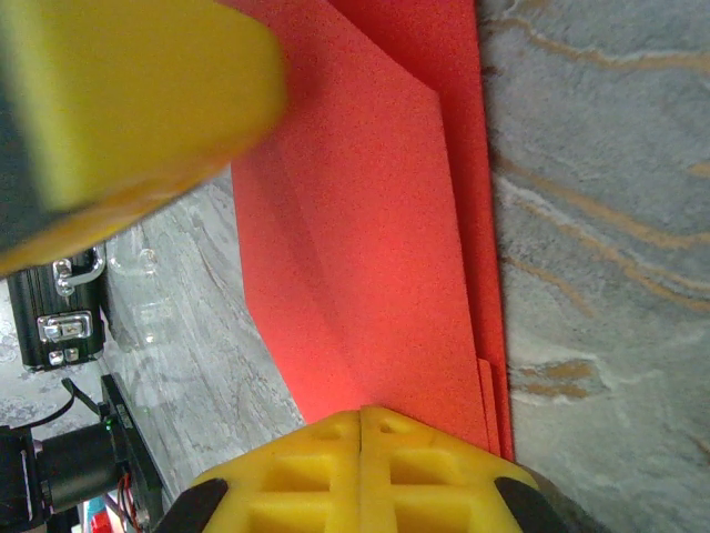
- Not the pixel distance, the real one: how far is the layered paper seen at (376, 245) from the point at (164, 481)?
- 32 centimeters
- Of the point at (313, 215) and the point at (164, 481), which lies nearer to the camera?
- The point at (313, 215)
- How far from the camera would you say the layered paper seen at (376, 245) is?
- 8 centimeters
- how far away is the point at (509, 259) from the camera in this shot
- 7 centimeters
